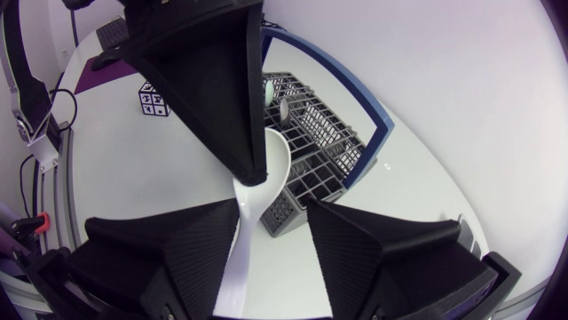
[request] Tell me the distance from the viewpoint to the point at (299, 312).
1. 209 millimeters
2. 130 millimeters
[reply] 1
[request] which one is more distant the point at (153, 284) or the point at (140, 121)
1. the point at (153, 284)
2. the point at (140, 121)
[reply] 2
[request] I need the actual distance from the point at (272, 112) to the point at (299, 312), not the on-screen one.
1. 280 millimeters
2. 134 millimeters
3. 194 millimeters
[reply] 1
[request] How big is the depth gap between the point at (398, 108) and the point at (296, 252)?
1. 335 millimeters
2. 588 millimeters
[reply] 1
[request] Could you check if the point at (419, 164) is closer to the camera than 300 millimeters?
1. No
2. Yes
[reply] 1
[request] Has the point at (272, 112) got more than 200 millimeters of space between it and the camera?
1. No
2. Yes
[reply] 2
